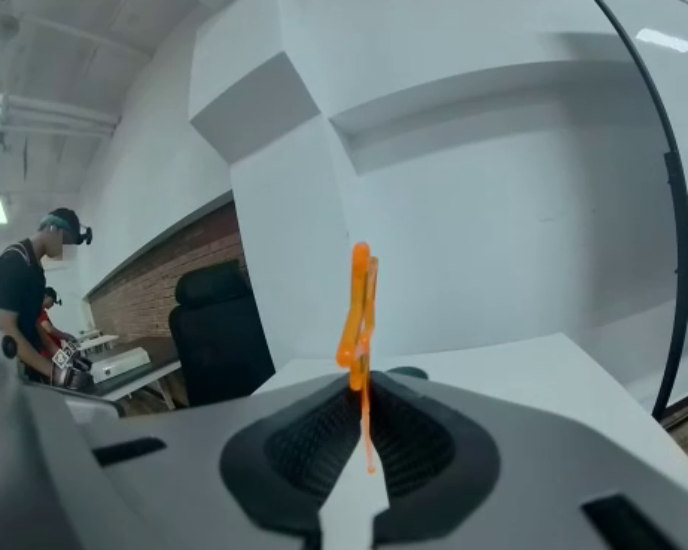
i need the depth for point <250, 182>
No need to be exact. 696 mm
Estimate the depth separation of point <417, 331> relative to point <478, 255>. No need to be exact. 118 mm
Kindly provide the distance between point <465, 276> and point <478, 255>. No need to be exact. 78 mm
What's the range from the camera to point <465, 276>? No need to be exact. 651 mm
